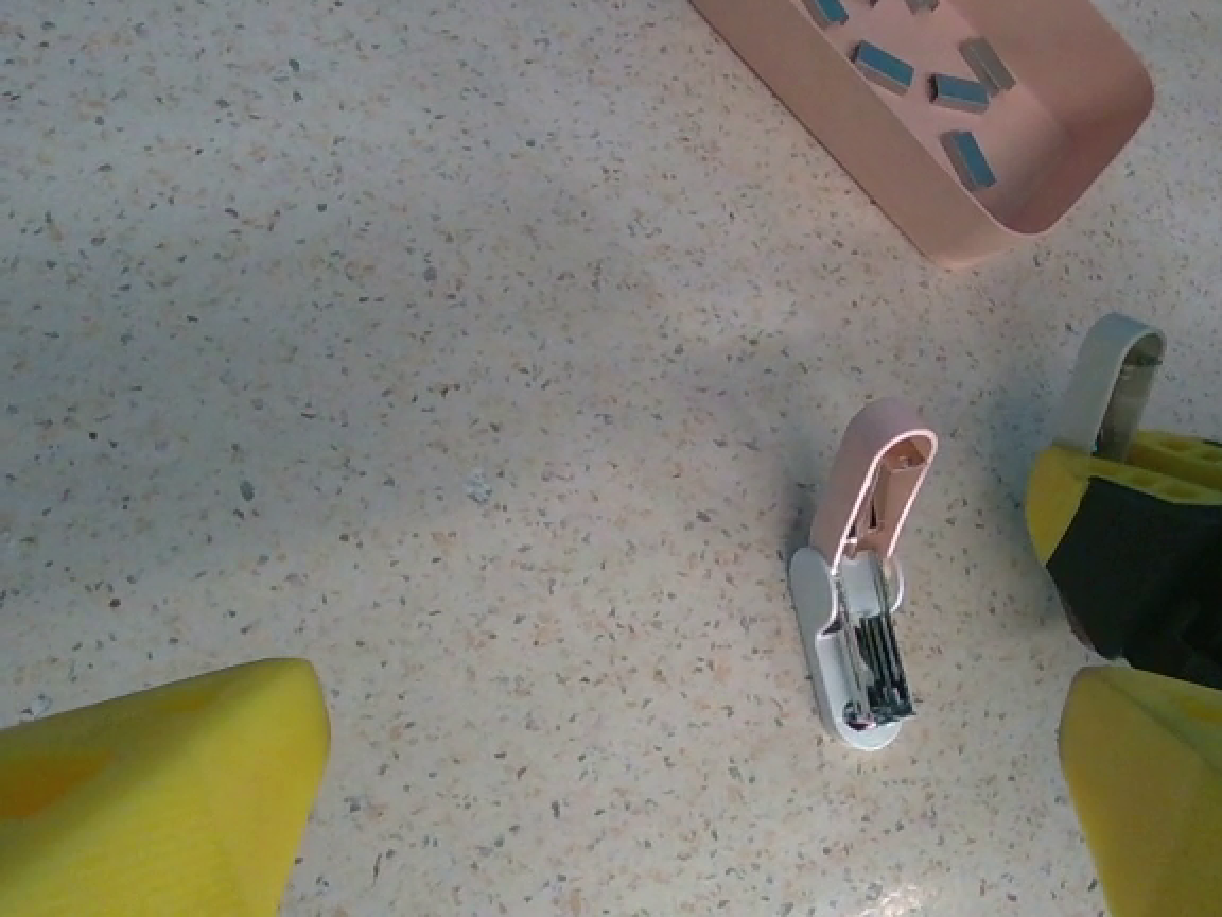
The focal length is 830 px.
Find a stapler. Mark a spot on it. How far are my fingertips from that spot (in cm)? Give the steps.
Where the fingertips would meet: at (690, 710), depth ≈ 9.3 cm
Stapler: at (1114, 383), depth ≈ 26.5 cm
Forward = object depth - fingertip depth = 26.5 - 9.3 = 17.2 cm
Right of the fingertips ≈ 13.9 cm
Down from the fingertips ≈ -4.2 cm
Total distance = √(forward² + right² + down²) = √(17.2² + 13.9² + (-4.2)²) = 22.5 cm
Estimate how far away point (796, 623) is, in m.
0.272
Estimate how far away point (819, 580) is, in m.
0.257
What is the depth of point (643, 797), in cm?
24.1
